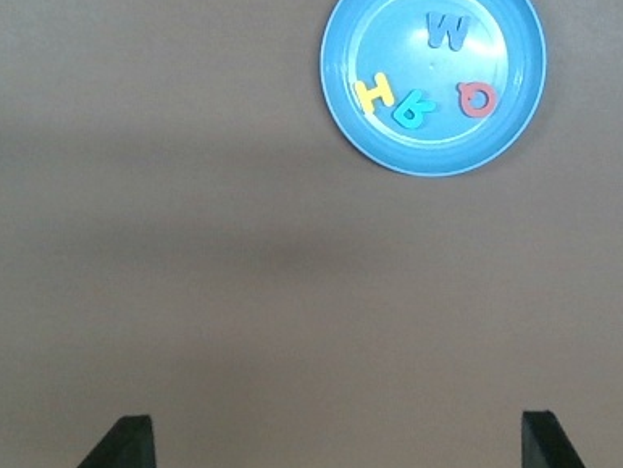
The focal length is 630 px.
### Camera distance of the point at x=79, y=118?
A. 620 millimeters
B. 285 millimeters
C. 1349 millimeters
A

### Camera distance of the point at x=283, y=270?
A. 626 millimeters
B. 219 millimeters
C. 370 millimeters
A

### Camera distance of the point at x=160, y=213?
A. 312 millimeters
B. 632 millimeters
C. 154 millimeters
B

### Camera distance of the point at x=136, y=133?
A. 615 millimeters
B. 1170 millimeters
A

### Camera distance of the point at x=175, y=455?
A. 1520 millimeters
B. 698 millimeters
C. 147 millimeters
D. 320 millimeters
B

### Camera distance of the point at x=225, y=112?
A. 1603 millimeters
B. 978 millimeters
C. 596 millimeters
C

